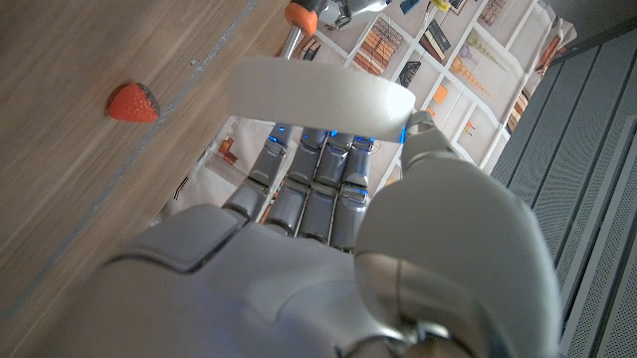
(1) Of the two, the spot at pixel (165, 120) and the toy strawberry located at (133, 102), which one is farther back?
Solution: The spot at pixel (165, 120).
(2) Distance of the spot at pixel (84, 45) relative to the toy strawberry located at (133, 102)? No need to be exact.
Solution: ~6 centimetres.
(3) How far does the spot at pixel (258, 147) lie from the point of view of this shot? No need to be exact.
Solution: ~65 centimetres.
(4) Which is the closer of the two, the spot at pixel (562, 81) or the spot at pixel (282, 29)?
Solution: The spot at pixel (282, 29).
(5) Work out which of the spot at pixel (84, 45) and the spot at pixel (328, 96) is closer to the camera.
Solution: The spot at pixel (328, 96).
